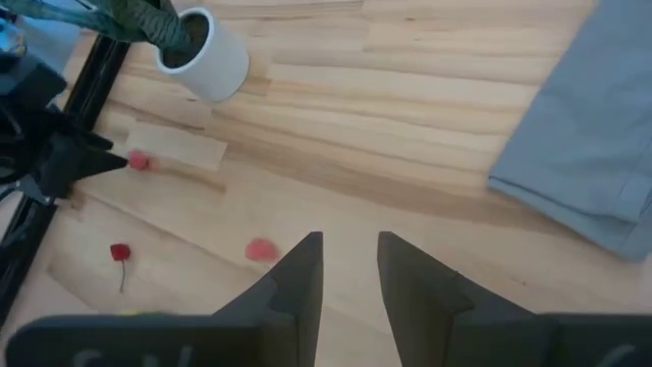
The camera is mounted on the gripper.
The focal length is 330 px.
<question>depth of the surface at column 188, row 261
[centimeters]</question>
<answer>Approximately 41.0 cm.</answer>
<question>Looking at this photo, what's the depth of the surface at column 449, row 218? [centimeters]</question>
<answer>About 30.1 cm from the camera.</answer>
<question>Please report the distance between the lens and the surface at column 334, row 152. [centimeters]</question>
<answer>36.7 cm, roughly.</answer>
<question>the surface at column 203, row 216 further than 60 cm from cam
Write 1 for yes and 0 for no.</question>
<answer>0</answer>
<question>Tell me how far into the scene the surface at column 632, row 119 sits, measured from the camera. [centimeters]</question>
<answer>Approximately 25.9 cm.</answer>
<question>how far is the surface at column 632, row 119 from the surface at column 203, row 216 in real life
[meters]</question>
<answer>That's roughly 0.438 m.</answer>
